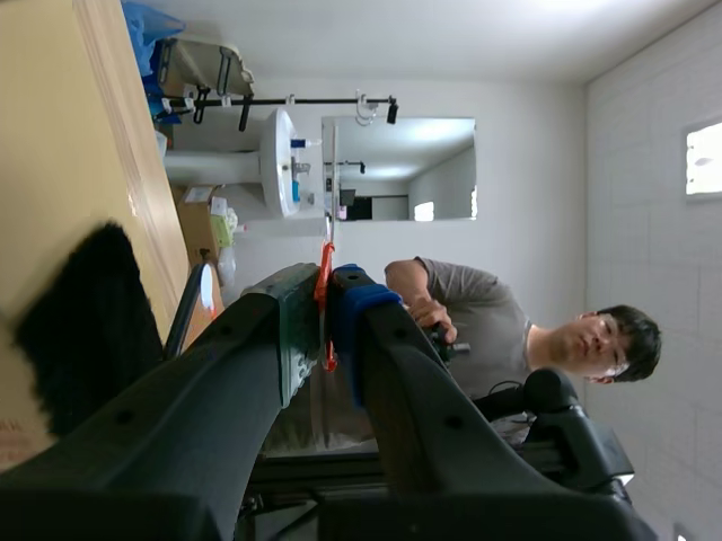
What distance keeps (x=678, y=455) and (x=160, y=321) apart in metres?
2.224

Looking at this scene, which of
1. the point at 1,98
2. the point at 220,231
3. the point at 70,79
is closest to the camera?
the point at 1,98

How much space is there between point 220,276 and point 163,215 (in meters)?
1.728

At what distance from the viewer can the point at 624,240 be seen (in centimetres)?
215.2

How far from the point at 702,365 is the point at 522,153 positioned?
1.312 meters

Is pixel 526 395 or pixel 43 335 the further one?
pixel 526 395

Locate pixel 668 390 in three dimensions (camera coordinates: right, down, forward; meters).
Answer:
(1.325, 0.542, 1.919)

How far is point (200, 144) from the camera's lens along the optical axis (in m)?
2.278

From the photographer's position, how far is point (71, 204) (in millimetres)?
164

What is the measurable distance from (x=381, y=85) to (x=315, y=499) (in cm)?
209.2

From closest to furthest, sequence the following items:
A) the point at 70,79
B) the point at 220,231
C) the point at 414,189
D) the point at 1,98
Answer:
the point at 1,98
the point at 70,79
the point at 220,231
the point at 414,189

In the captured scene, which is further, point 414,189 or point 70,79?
point 414,189

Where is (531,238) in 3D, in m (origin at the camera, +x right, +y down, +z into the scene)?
(0.913, -0.164, 2.453)

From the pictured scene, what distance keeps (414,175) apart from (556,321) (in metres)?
1.218

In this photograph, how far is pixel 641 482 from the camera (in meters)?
2.098

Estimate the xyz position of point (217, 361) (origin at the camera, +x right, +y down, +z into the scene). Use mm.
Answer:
(-26, 16, 76)

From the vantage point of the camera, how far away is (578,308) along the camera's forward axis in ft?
8.177

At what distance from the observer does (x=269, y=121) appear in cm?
208.9

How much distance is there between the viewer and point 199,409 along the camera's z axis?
67 millimetres

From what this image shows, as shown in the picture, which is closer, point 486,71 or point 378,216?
point 486,71

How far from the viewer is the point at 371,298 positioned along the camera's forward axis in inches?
3.98

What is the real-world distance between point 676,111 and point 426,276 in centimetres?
156.2

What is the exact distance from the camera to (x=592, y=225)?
2.395 metres
